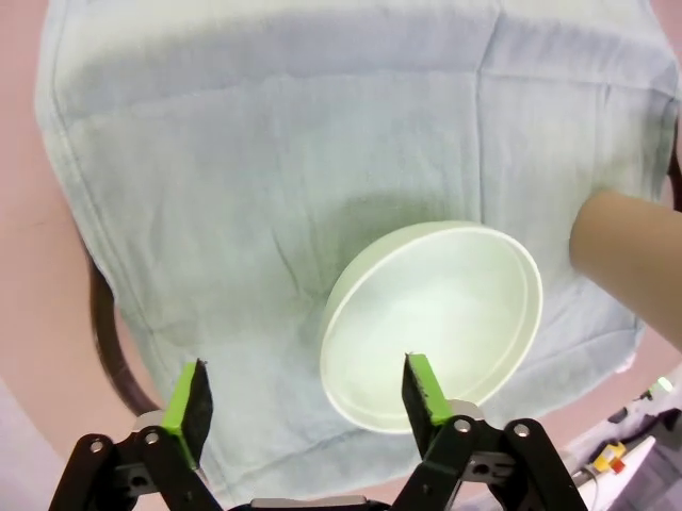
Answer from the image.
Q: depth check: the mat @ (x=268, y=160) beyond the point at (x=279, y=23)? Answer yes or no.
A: Yes.
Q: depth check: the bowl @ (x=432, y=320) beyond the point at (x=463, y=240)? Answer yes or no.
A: Yes.
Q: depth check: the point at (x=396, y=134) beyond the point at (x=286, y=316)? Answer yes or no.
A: No.
